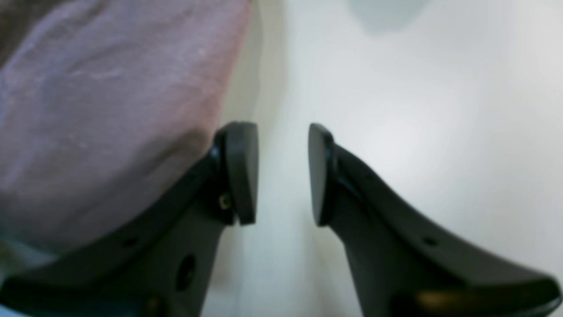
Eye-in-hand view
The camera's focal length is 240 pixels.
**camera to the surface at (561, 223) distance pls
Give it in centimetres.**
22.8

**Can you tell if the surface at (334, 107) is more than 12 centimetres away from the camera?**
Yep

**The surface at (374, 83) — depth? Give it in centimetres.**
19.4

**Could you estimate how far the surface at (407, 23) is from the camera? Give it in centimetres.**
20.1

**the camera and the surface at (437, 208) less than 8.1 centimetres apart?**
Nope

